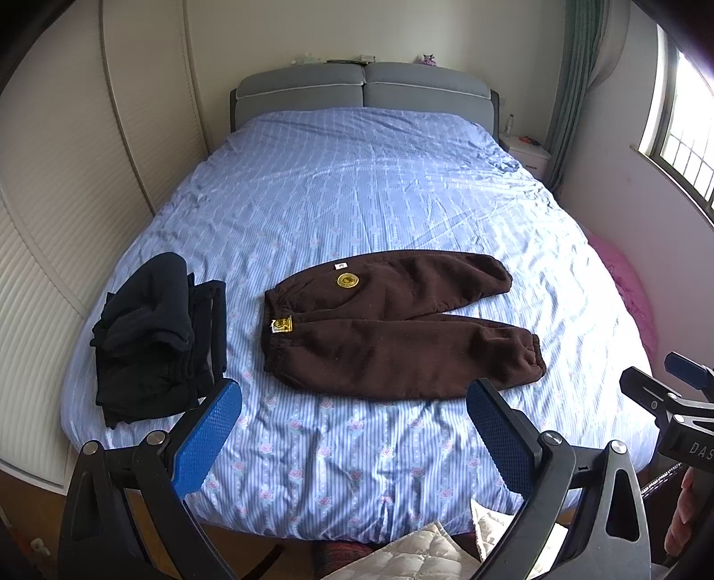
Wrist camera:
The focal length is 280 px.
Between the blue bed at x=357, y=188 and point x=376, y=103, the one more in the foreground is the blue bed at x=357, y=188.
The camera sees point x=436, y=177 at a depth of 36 inches.
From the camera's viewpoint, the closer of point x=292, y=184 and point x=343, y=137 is point x=292, y=184.
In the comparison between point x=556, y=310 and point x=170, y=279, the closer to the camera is point x=170, y=279.
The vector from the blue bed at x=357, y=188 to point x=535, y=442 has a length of 34 inches.
